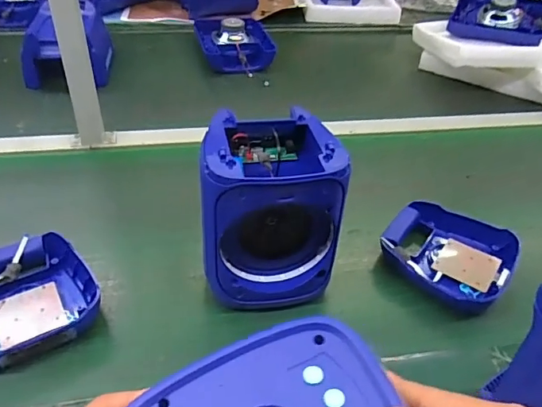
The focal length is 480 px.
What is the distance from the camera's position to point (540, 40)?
1171 millimetres

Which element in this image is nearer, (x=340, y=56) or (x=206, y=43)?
(x=206, y=43)

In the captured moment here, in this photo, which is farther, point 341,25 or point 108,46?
point 341,25

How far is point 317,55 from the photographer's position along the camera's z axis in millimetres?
1471

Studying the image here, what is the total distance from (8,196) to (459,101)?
1.08 meters

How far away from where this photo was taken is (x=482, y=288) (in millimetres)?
672

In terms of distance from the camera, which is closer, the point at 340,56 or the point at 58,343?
the point at 58,343

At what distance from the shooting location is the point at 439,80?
4.292ft

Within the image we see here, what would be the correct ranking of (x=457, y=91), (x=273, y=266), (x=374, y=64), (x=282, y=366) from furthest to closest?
(x=374, y=64), (x=457, y=91), (x=273, y=266), (x=282, y=366)

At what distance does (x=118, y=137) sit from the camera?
92.6 cm

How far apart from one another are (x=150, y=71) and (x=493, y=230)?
0.99m

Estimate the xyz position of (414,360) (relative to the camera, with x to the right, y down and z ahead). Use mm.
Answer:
(179, 195, 593)

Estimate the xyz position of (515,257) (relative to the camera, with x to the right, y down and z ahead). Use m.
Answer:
(0.358, 0.080, 0.699)

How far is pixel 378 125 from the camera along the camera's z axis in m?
1.01

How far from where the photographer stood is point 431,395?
280 mm

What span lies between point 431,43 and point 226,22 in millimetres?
524

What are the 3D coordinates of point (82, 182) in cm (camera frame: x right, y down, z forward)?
(-37.8, -4.2, 95.4)

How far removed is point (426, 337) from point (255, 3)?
44.24 inches

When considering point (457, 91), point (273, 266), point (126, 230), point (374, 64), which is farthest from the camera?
point (374, 64)

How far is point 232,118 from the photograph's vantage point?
24.04 inches

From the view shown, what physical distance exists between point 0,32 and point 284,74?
0.78m

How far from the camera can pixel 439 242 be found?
755 millimetres

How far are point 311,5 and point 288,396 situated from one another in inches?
55.35
